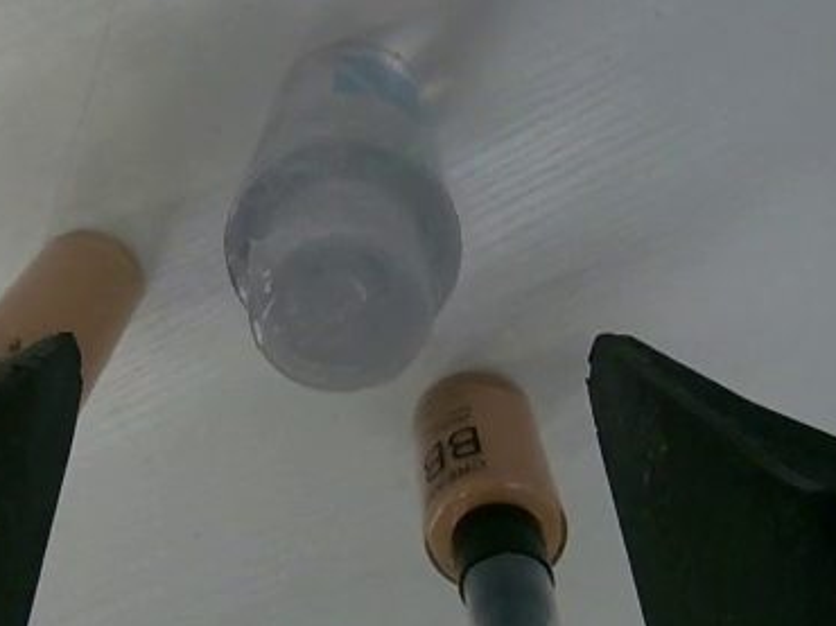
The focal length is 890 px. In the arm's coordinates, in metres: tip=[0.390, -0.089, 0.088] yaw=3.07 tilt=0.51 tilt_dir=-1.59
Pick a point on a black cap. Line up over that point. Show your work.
Black cap: at (493, 520)
Where the gripper would land: (328, 360)
Offset right in the image ≈ 0.037 m
Offset up in the image ≈ -0.067 m
Image right, in the arm's axes = (cos(yaw), sin(yaw)) = (cos(3.07), sin(3.07)) = (-0.997, 0.072)
Image up, in the arm's axes = (-sin(yaw), cos(yaw)) = (-0.072, -0.997)
Move = offset right × image right + offset up × image up = 0.037 × (-0.997, 0.072) + (-0.067) × (-0.072, -0.997) = (-0.032, 0.069) m
New position = tip + move = (0.390, -0.089) + (-0.032, 0.069) = (0.358, -0.020) m
Distance to move = √((-0.032)² + 0.069²) = 0.076 m
Lined up to begin with (within 0.02 m)? 0.076 ≥ 0.02, so no
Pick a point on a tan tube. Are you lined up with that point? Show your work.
Tan tube: at (41, 310)
Where the gripper would land: (328, 360)
Offset right in the image ≈ -0.070 m
Offset up in the image ≈ -0.017 m (as if seen from straight overhead; perspective puts the point's pixel above the landing spot)
Image right, in the arm's axes = (cos(yaw), sin(yaw)) = (cos(3.07), sin(3.07)) = (-0.997, 0.072)
Image up, in the arm's axes = (-sin(yaw), cos(yaw)) = (-0.072, -0.997)
Move = offset right × image right + offset up × image up = -0.070 × (-0.997, 0.072) + (-0.017) × (-0.072, -0.997) = (0.071, 0.012) m
New position = tip + move = (0.390, -0.089) + (0.071, 0.012) = (0.461, -0.077) m
Distance to move = √(0.071² + 0.012²) = 0.072 m
Lined up (within 0.02 m)? 0.072 ≥ 0.02, so no
